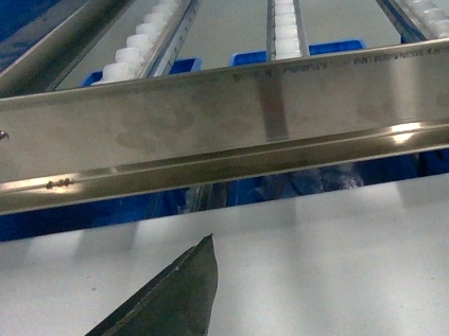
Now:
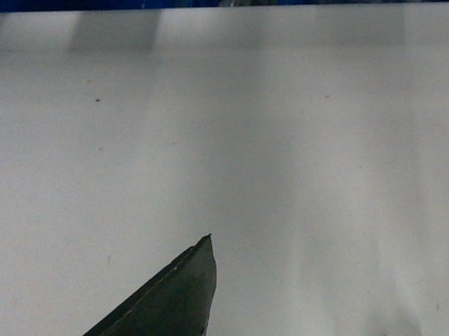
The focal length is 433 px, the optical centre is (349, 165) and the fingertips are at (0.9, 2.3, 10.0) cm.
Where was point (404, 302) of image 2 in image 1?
out of view
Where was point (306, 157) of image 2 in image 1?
[233, 307]
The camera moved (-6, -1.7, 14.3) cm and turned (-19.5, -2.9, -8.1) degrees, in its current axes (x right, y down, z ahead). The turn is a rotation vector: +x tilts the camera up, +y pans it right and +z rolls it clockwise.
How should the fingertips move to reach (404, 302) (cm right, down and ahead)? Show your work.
Same point in image 1: out of view, so can't triangulate
Estimated depth ≈ 19.8 cm
Right of the camera = (x - centre x) * depth / focal length = (404 - 349) * 19.8 / 433 = 2.5 cm
Down from the camera = (y - centre y) * depth / focal length = (302 - 165) * 19.8 / 433 = 6.3 cm
Offset = (right, down, depth) - fingertips = (2.5, 6.3, 19.8) - (0.9, 2.3, 10.0) = (1.6, 4.0, 9.8) cm
Between the fingers? no
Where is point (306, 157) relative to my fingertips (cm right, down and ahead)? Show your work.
Same point in image 1: (233, 307)
Lens distortion: small
Without the rotation = (233, 307) rotated by (19.5, 2.9, 8.1) degrees = (253, 139)
Shift in x = 253 - 306 = -53 px
Pixels from centre = 253 - 349 = -96 px
Depth = (focal length * move right - pixels from centre * move ahead) / shift = (433 * (-6) - (-96) * 14.3) / (-53) = (-2598 - (-1372.8)) / (-53) = -1225.2 / (-53) = 23.1 cm
Right of the camera = (x - centre x) * depth / focal length = (306 - 349) * 23.1 / 433 = -2.3 cm
Down from the camera = (y - centre y) * depth / focal length = (157 - 165) * 23.1 / 433 = -0.4 cm
Offset = (right, down, depth) - fingertips = (-2.3, -0.4, 23.1) - (0.9, 2.3, 10.0) = (-3.2, -2.7, 13.1) cm
Between the fingers? no
